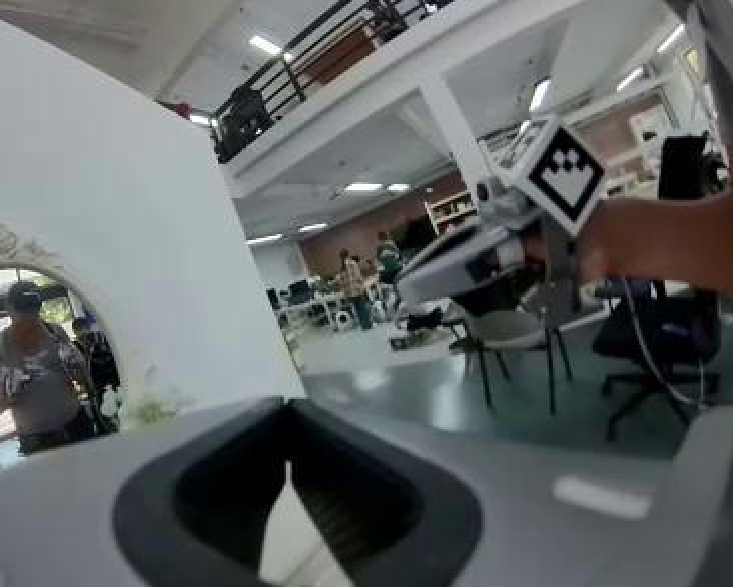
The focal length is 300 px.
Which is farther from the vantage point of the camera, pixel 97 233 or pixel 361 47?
pixel 361 47

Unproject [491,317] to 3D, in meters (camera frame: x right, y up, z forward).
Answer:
(0.788, -0.157, 1.950)

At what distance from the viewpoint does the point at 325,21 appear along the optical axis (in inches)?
91.02

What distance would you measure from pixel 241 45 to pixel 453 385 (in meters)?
4.843

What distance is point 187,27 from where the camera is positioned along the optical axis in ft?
7.632

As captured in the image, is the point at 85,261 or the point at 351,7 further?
the point at 351,7

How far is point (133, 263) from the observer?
0.693 m

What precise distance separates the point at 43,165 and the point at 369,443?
3.225ft

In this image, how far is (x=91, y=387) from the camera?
0.552 metres

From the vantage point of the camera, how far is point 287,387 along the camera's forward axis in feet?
3.942

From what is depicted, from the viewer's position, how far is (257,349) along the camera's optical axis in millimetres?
1098

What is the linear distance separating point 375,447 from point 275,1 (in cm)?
458.2

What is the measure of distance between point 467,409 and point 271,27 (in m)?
4.864

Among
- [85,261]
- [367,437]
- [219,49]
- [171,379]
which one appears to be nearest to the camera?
[367,437]

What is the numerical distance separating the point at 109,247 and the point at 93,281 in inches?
4.55

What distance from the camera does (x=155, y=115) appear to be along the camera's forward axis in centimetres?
85.0

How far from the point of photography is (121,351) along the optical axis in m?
0.616

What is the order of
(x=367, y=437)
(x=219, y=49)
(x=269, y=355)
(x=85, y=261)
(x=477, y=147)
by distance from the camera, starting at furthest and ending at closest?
1. (x=219, y=49)
2. (x=477, y=147)
3. (x=269, y=355)
4. (x=85, y=261)
5. (x=367, y=437)

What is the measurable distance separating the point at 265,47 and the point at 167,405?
4.666 meters

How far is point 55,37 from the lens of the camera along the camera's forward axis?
1540mm

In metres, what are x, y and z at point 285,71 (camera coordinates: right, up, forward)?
(-0.752, 2.402, 2.660)

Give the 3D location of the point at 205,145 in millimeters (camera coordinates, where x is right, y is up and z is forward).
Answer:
(-682, 654, 1090)

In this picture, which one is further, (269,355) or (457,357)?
(457,357)
